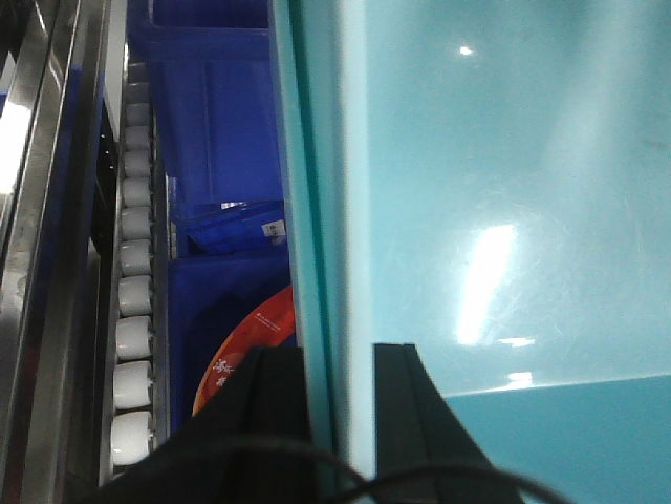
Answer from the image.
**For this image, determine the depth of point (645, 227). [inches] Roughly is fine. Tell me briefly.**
Maybe 9 inches.

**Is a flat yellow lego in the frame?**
Nope.

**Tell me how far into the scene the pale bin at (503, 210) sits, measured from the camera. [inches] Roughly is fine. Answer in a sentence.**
That's 8 inches.

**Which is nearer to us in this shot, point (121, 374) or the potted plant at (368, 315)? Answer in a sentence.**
I can't see the potted plant here.

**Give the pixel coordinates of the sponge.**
I can't spot any sponge.

